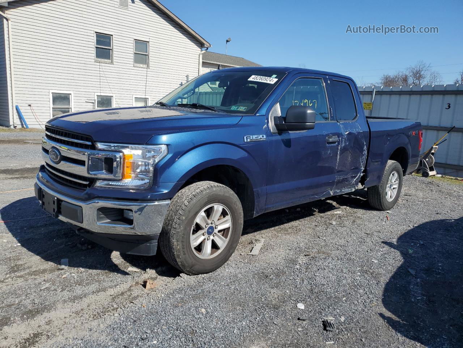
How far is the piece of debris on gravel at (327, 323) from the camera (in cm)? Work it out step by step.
Endpoints: (328, 317), (328, 331)
Actual span ~ 10.8 cm
Span in the image = 331 - 317 = 14 px
Focal length ~ 380 px
Distance = focal length * actual span / span in the image = 380 * 10.8 / 14 = 293.1 cm
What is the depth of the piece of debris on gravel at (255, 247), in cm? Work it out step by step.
Endpoints: (263, 239), (252, 255)
Actual span ~ 22.4 cm
Span in the image = sqrt((263 - 252)**2 + (255 - 239)**2) = 19 px
Distance = focal length * actual span / span in the image = 380 * 22.4 / 19 = 448.0 cm
